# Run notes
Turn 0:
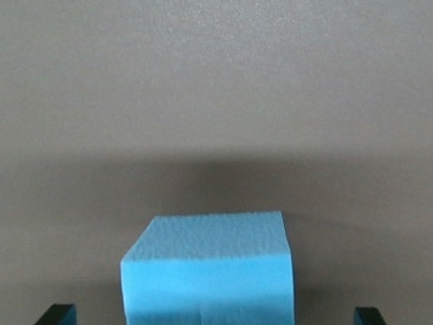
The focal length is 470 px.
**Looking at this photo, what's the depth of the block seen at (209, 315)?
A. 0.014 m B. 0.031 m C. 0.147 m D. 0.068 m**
C.

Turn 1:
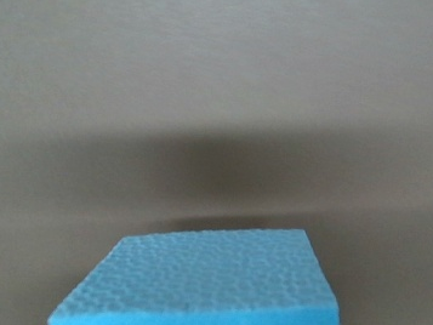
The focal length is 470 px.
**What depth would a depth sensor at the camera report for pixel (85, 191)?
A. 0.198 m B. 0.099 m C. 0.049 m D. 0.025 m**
A.

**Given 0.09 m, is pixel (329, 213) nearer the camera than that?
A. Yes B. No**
B.

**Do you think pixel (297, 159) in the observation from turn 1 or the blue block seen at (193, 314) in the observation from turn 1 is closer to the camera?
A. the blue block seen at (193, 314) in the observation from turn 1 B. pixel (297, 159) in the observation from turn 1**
A.

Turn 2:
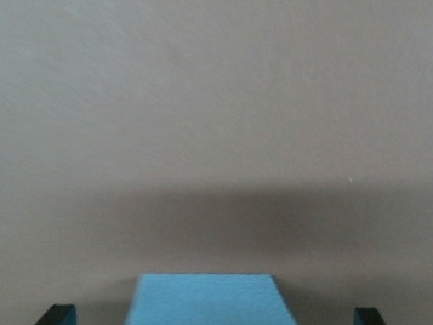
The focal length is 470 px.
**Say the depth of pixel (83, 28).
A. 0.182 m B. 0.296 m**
A.

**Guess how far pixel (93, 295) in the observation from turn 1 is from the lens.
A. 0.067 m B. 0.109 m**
B.

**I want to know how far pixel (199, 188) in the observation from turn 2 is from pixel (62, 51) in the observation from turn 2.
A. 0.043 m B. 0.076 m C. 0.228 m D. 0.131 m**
B.

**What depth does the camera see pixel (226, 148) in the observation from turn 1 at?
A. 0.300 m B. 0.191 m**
B.

